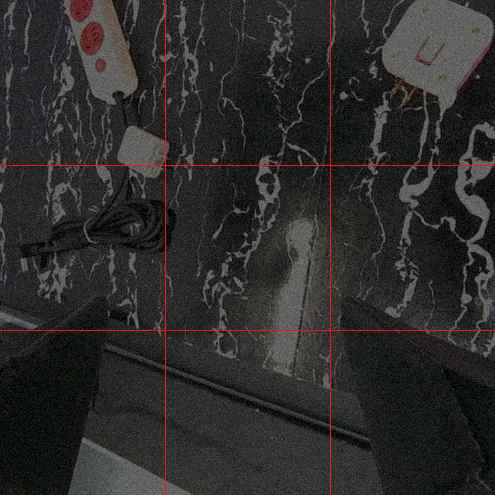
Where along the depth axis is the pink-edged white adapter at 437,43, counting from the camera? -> ~0.299 m.
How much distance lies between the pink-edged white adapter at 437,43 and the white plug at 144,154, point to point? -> ~0.278 m.
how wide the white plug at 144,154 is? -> ~0.051 m.
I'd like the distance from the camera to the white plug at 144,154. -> ~0.427 m.
